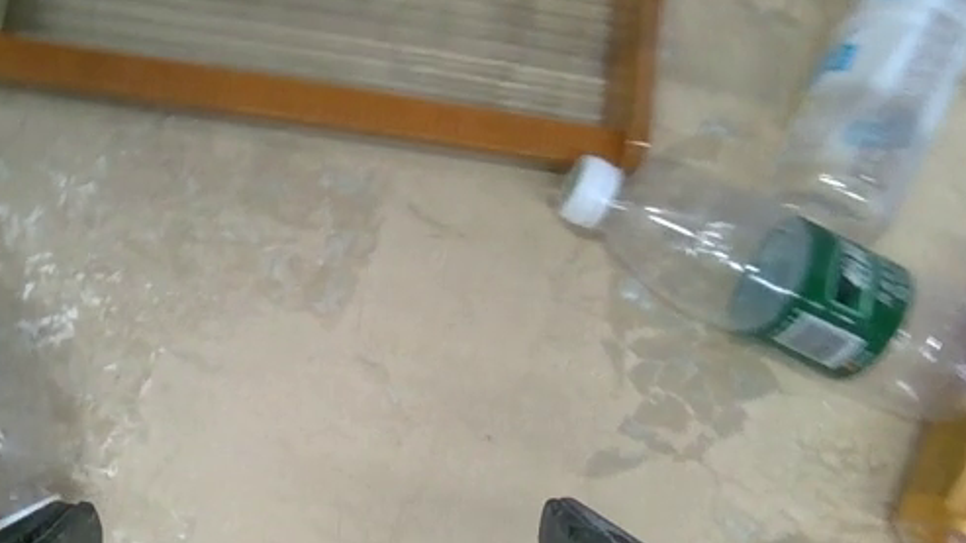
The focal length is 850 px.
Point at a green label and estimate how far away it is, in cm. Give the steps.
Pixel: (833, 326)
Edges: (753, 264), (894, 335)
Size in the image = sqrt((894 - 753)**2 + (335 - 264)**2) = 158 px
Real size ~ 7.2 cm
Depth = focal length * real size / size in the image = 850 * 7.2 / 158 = 38.7 cm
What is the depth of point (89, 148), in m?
0.41
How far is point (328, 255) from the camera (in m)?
0.42
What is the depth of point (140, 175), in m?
0.41
